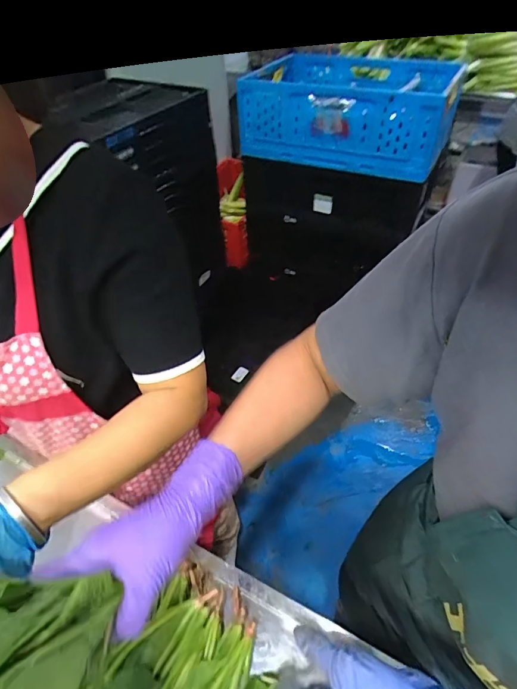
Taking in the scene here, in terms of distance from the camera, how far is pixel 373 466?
1.43 meters

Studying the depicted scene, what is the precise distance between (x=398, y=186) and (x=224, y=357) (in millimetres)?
850

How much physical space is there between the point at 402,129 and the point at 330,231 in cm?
41.1

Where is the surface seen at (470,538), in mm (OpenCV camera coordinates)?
(128, 117, 235)

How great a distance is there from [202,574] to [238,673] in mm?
121

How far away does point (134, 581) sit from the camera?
281mm

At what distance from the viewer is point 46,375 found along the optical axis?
439 mm

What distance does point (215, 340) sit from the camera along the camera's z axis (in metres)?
1.58

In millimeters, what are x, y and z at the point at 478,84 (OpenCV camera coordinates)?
(943, -1117, 1667)

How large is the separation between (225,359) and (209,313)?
0.19 metres

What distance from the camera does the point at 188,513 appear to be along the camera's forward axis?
0.31 meters

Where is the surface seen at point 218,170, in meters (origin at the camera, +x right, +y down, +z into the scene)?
(-0.180, -0.782, 1.745)

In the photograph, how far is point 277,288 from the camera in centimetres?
156.2

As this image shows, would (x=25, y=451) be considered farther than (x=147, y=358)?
No

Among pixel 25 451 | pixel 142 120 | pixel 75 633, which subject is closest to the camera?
pixel 75 633

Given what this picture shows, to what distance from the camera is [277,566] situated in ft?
4.03

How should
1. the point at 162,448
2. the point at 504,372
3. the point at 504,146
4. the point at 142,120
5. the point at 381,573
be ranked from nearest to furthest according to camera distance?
the point at 504,372 → the point at 162,448 → the point at 381,573 → the point at 142,120 → the point at 504,146

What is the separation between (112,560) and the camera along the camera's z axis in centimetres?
28.1

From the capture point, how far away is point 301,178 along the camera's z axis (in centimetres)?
118.9

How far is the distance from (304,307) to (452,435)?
1.41 metres

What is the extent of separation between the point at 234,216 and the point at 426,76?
100.6 cm

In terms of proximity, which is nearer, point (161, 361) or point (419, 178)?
point (419, 178)
